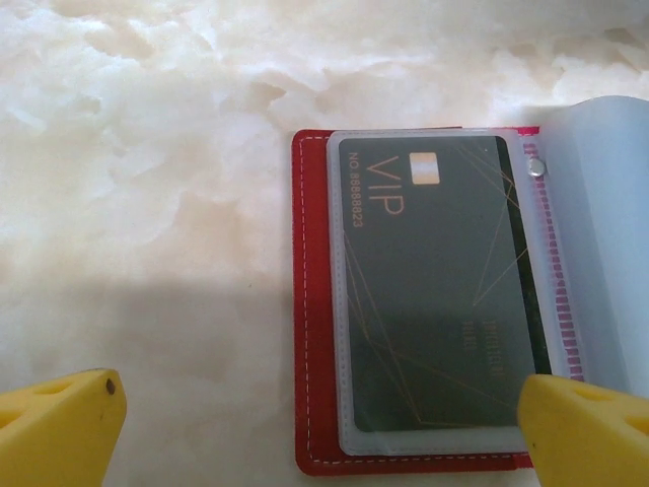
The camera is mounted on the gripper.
please estimate depth for the card holder seen at (326, 450)
[A] 3.0 cm
[B] 10.4 cm
[C] 5.5 cm
[D] 19.6 cm
[B] 10.4 cm
What's the distance from my viewpoint to the black VIP credit card?
[A] 23.3 cm
[B] 10.8 cm
[B] 10.8 cm
teleop here, will the black VIP credit card fit between the pads at 2.2 cm open?
[A] No
[B] Yes
[A] No
What's the physical length of the black VIP credit card?
[A] 40.1 cm
[B] 8.5 cm
[C] 18.5 cm
[D] 3.9 cm
[B] 8.5 cm
